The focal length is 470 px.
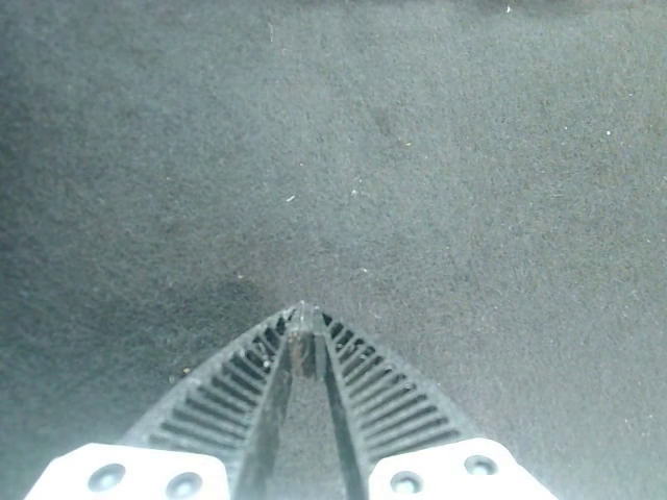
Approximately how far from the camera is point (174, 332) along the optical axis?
14.4cm

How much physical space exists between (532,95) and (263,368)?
0.16 m

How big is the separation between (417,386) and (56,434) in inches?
4.08

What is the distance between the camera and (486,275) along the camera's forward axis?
17.4cm

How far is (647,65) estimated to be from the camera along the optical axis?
0.21m

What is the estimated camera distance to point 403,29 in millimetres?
184

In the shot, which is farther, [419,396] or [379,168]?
[379,168]

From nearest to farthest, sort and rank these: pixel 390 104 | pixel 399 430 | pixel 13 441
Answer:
pixel 399 430, pixel 13 441, pixel 390 104

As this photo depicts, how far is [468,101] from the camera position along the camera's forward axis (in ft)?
0.61

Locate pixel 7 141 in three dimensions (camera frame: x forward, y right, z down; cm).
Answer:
(14.2, -10.2, -3.3)

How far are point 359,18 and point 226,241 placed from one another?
0.329ft

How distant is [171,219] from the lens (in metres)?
0.15

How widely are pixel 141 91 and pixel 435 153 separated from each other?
0.343 ft

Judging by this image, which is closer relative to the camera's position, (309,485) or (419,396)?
(419,396)

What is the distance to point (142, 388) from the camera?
0.456 ft

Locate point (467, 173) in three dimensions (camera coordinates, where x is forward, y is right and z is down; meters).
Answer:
(0.180, 0.046, -0.029)

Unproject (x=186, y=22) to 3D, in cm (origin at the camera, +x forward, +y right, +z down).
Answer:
(16.3, -5.5, -7.9)

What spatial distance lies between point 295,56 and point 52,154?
0.284ft

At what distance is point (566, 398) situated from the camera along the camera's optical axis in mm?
173

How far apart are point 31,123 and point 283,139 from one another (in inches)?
3.04

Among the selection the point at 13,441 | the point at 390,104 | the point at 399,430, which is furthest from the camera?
the point at 390,104

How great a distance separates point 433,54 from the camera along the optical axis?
18.6 centimetres
